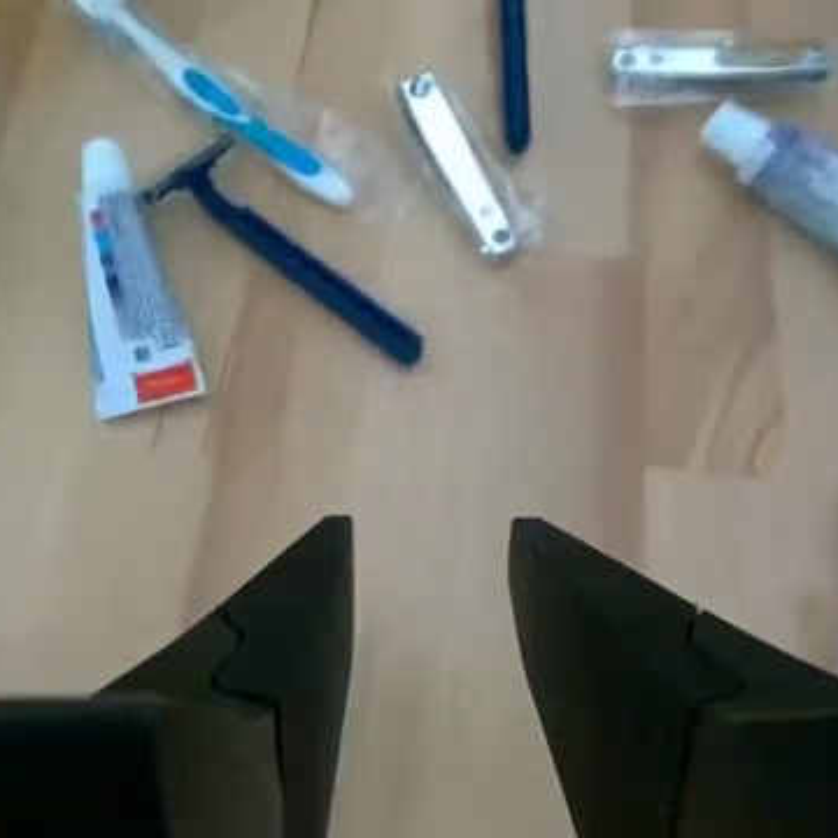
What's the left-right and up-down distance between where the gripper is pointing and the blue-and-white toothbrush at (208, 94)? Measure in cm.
7.2 centimetres left and 7.7 centimetres up to line up with the blue-and-white toothbrush at (208, 94).
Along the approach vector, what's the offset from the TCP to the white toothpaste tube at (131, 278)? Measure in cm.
Roughly 15.9 centimetres ahead of the tips.
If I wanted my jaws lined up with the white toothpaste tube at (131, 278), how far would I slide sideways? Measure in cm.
Just about 9.0 centimetres left.
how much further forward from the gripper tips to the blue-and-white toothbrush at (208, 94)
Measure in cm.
21.9 centimetres or so.
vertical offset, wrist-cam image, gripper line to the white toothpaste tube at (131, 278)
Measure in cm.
Should be 1.6 centimetres up.
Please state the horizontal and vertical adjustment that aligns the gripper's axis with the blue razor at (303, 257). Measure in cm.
Move the gripper 3.3 centimetres left and 2.1 centimetres up.
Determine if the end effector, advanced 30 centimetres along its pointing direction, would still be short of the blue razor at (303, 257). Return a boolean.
false
